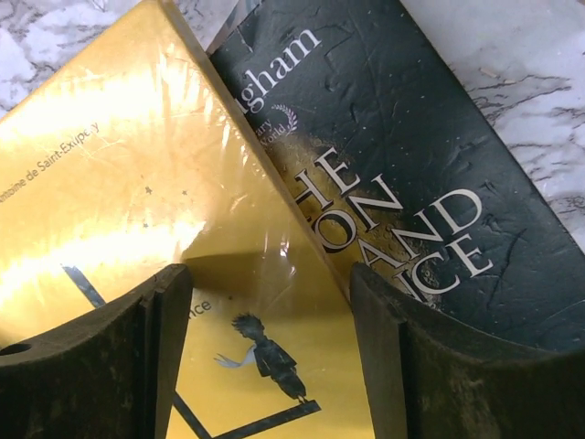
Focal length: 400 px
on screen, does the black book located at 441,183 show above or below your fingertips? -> Above
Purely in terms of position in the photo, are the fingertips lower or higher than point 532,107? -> Lower
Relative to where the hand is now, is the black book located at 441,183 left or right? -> Right
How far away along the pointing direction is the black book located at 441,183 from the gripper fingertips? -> Approx. 1.3 centimeters
